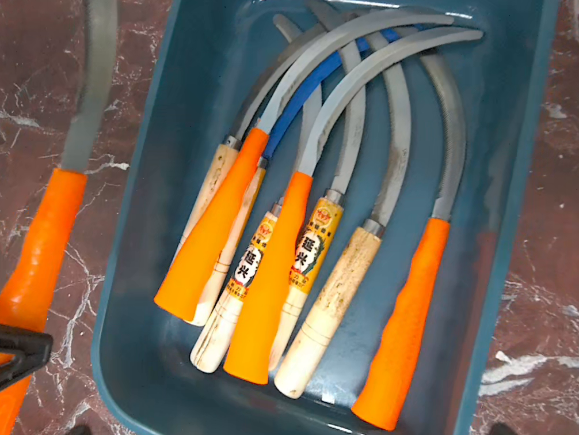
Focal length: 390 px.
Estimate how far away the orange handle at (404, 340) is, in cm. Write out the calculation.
Real size ≈ 14.1 cm
Edge pixels: (371, 423), (449, 230)
Size in pixels = √((449 - 371)² + (423 - 230)²) = 208 px
Distance = focal length · real size / size in pixels = 390 · 14.1 / 208 = 26.4 cm
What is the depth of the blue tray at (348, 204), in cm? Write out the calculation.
Real size ≈ 25.1 cm
Edge pixels: (134, 156), (513, 242)
Size in pixels = √((513 - 134)² + (242 - 156)²) = 389 px
Distance = focal length · real size / size in pixels = 390 · 25.1 / 389 = 25.2 cm
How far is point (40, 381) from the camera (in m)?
0.37
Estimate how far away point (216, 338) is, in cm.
30.5
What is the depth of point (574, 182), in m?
0.28
